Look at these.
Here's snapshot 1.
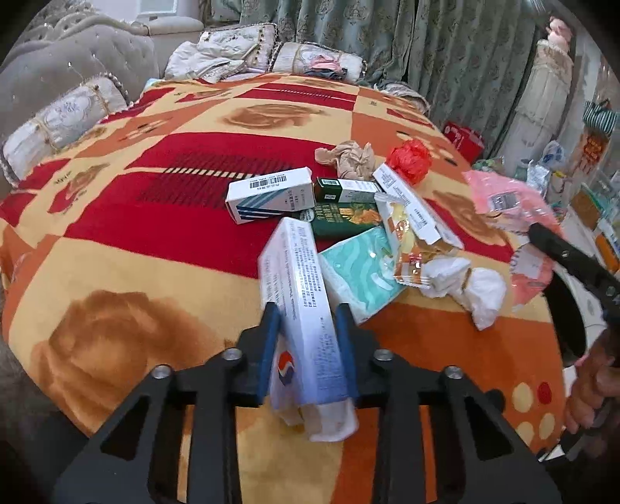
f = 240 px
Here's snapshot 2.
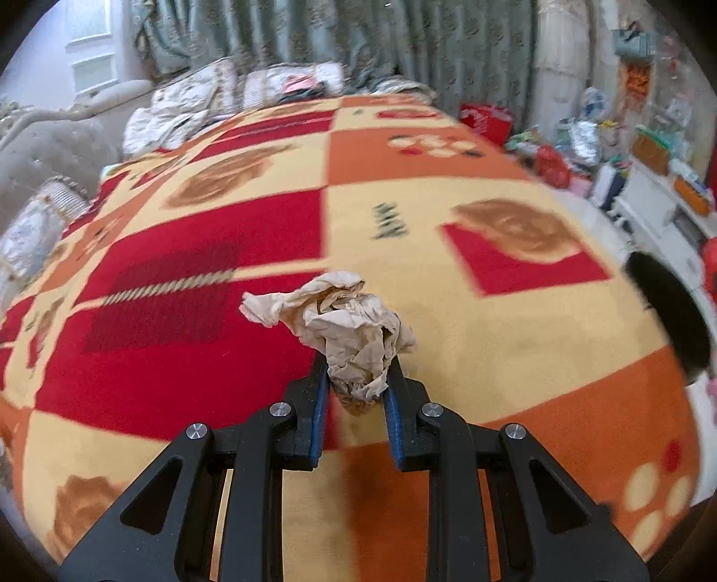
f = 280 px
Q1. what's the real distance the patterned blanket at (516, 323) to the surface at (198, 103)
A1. Best guess: 1895mm.

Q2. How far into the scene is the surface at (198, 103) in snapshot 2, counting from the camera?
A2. 1194mm from the camera.

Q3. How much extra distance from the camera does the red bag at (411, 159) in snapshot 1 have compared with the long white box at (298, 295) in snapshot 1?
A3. That's about 150mm.

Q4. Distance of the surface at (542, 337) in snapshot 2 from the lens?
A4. It's roughly 149mm from the lens.

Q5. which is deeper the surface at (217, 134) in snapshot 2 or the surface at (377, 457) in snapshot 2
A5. The surface at (217, 134) in snapshot 2, by depth.

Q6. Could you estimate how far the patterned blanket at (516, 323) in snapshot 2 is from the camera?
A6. The camera is 159mm from the patterned blanket at (516, 323) in snapshot 2.

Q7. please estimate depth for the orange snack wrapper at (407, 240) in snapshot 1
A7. Somewhere near 164mm.

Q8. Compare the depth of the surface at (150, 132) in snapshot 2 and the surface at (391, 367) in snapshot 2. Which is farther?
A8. The more distant is the surface at (150, 132) in snapshot 2.

